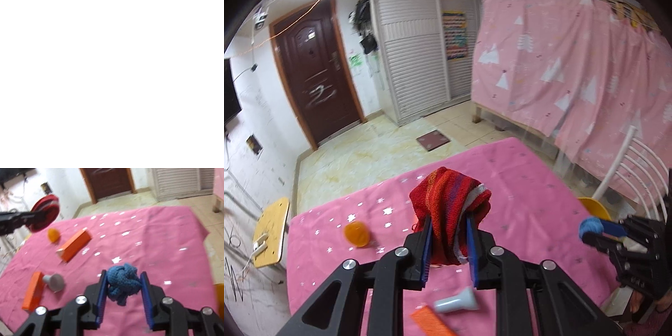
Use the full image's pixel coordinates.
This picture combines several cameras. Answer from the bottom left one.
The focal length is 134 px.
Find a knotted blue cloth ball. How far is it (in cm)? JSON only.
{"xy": [124, 283], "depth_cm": 10.2}
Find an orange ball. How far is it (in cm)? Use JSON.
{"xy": [53, 235], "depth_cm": 34.9}
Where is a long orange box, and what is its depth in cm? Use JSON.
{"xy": [75, 247], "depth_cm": 29.4}
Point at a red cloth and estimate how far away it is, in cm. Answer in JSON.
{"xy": [46, 213], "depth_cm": 17.5}
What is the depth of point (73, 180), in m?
2.261
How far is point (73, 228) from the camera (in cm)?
38.9
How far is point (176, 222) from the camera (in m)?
0.281
